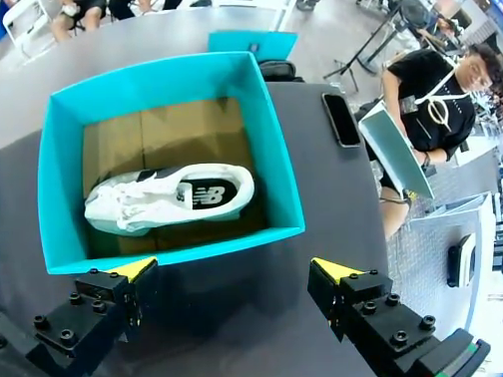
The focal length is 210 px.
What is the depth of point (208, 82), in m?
0.37
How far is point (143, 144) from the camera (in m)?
0.39
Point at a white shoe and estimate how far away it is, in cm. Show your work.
Pixel: (172, 197)
Edge pixels: (165, 169), (172, 225)
Size in pixels = sqrt((172 - 165)^2 + (225 - 169)^2) = 56 px
True size ≈ 8.0 cm
Distance = focal length * true size / size in pixels = 210 * 8.0 / 56 = 30.0 cm
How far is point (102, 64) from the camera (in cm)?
65.0
